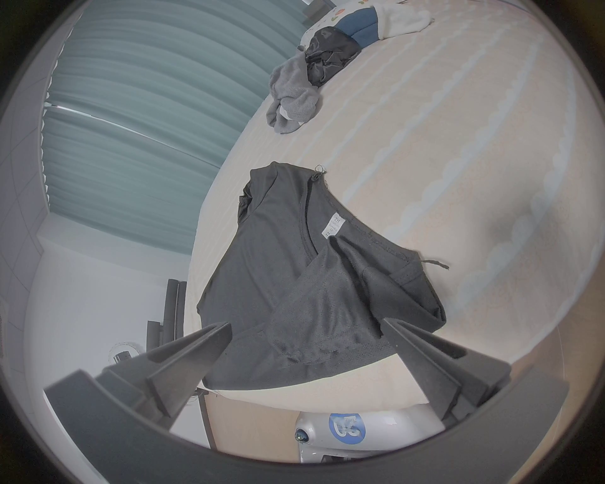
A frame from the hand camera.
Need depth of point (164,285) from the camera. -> Somewhere near 1818 mm.
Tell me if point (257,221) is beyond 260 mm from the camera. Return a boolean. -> True
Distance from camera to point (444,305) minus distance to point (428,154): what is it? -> Close to -32 mm.
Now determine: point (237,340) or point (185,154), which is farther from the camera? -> Point (185,154), by depth.
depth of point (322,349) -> 146 mm, roughly.
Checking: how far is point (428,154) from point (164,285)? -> 2734 mm or so.
